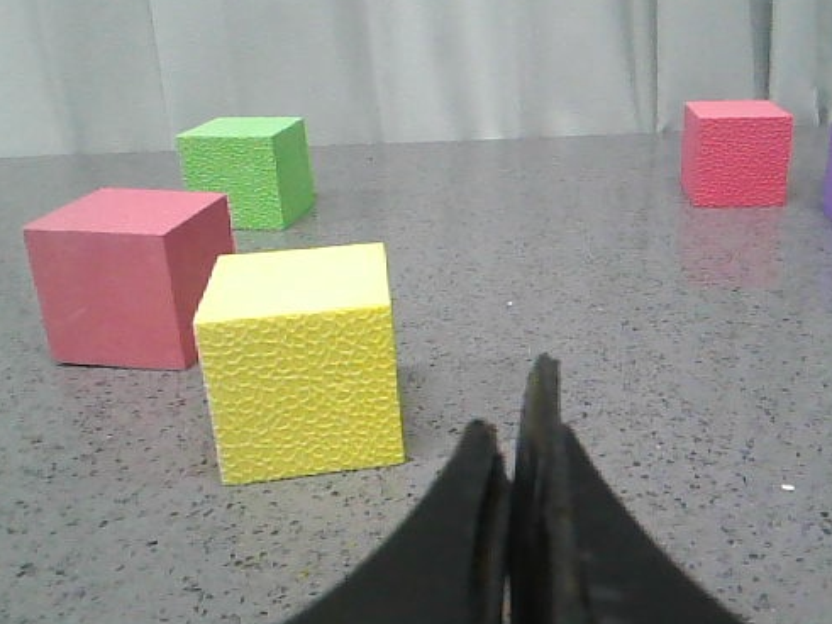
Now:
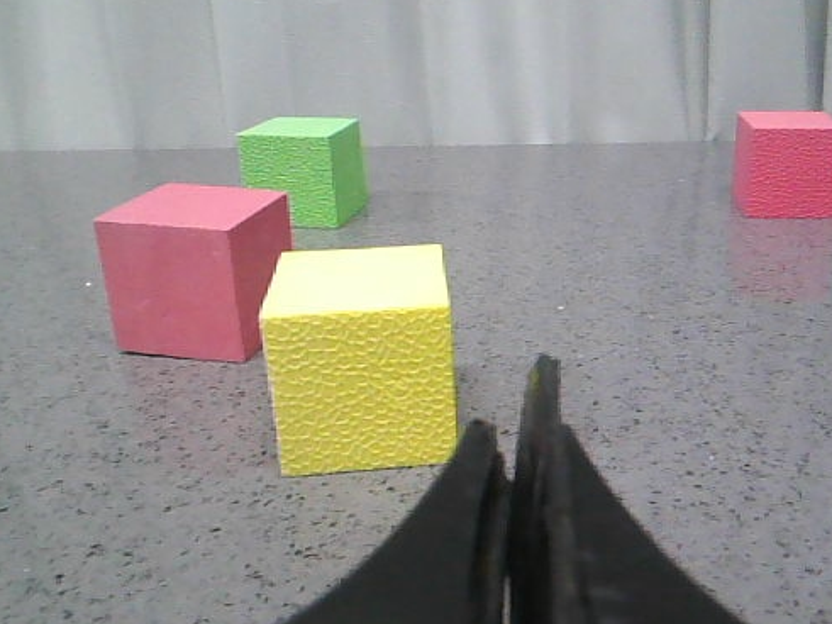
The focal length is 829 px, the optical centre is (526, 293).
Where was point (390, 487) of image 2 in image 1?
[335, 491]
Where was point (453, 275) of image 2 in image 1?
[402, 274]
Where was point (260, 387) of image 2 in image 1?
[200, 395]
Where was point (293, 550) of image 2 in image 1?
[234, 560]
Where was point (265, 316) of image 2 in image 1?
[199, 321]
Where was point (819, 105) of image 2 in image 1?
[765, 94]
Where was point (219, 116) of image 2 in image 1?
[161, 118]
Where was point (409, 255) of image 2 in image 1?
[348, 254]
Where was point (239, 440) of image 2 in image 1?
[179, 449]
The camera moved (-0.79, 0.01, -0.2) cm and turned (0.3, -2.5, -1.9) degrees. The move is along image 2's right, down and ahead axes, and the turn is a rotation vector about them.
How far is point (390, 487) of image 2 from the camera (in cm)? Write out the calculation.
In image 1: (335, 491)
Lens distortion: small
Without the rotation = (335, 491) rotated by (-0.3, 2.5, 1.9) degrees = (366, 488)
Parallax in x = 366 - 390 = -24 px
Pixels from centre = 366 - 526 = -160 px
Depth = (focal length · move right - pixels from centre · move ahead) / parallax = (829 · (-0.79) - (-160) · (-0.2)) / (-24) = (-654.91 - 32) / (-24) = -686.91 / (-24) = 28.6 cm
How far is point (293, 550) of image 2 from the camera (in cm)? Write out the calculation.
In image 1: (234, 560)
Lens distortion: small
Without the rotation = (234, 560) rotated by (-0.3, 2.5, 1.9) degrees = (265, 552)
Parallax in x = 265 - 293 = -28 px
Pixels from centre = 265 - 526 = -261 px
Depth = (focal length · move right - pixels from centre · move ahead) / parallax = (829 · (-0.79) - (-261) · (-0.2)) / (-28) = (-654.91 - 52.2) / (-28) = -707.11 / (-28) = 25.3 cm
